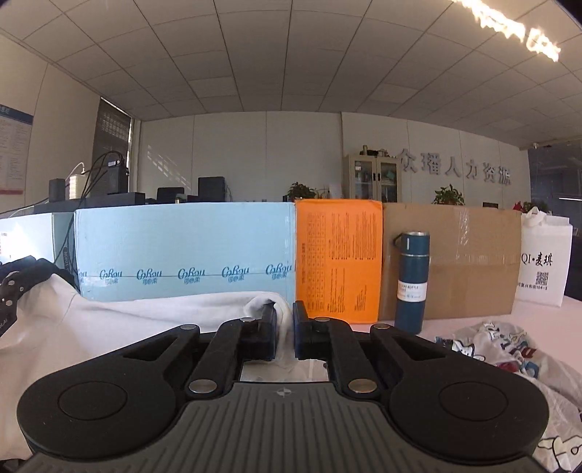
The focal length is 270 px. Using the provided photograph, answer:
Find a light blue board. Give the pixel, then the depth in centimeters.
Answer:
(181, 254), 48.8 centimeters

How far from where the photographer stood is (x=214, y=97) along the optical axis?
331.6cm

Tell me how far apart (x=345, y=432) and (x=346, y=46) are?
285.5 cm

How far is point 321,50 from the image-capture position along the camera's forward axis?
2183 millimetres

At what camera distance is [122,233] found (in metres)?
0.458

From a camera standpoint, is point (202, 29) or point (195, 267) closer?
point (195, 267)

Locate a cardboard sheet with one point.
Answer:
[469,262]

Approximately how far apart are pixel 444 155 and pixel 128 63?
482.3cm

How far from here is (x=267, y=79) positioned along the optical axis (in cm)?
284.6

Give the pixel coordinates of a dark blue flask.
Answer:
(411, 280)

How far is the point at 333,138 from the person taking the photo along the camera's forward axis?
3.942 m

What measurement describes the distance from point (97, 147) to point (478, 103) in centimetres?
520.3

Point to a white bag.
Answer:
(543,269)

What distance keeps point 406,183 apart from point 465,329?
405.4 cm

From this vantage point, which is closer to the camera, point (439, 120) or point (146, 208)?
point (146, 208)

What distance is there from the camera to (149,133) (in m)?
3.856

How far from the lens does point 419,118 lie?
146.32 inches

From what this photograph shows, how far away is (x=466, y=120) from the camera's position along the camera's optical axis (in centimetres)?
336.1

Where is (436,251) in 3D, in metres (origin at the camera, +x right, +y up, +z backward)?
(0.352, -0.021, -0.548)

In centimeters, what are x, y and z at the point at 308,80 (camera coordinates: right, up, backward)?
(32.2, 195.6, -287.0)

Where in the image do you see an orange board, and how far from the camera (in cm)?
[338,258], 58.1 cm

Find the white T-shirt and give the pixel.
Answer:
[108,327]

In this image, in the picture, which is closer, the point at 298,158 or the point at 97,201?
the point at 97,201
